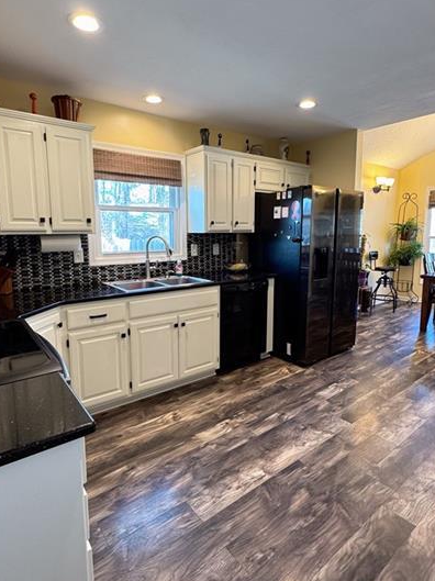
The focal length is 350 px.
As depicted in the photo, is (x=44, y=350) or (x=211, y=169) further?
(x=211, y=169)

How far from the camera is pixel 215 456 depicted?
2.19 m

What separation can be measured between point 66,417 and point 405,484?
6.29 feet

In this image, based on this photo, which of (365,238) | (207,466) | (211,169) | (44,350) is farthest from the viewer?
(365,238)

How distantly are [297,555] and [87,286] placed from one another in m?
2.35

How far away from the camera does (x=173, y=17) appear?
69.5 inches

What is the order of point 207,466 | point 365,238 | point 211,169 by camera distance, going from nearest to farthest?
point 207,466
point 211,169
point 365,238

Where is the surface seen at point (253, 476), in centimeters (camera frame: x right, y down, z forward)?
(20, 105, 203)

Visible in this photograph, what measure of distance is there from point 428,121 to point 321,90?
3.80 meters

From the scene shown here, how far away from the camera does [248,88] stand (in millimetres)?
2690

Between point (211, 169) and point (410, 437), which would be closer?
point (410, 437)

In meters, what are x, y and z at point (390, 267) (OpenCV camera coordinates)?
(3.21, -0.45, 6.43)

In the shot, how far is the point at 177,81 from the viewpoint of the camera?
100 inches

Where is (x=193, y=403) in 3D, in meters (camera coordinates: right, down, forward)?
(-0.19, 0.89, 2.82)

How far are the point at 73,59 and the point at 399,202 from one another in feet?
21.8

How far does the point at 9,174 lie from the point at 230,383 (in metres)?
2.38

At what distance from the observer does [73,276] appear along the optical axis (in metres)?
2.97

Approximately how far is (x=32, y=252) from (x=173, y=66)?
174 centimetres

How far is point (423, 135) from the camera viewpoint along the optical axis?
5.72 metres

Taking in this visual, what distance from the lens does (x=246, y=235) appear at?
4104 mm

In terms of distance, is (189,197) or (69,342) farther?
(189,197)

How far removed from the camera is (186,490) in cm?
193

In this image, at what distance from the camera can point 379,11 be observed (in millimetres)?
1714
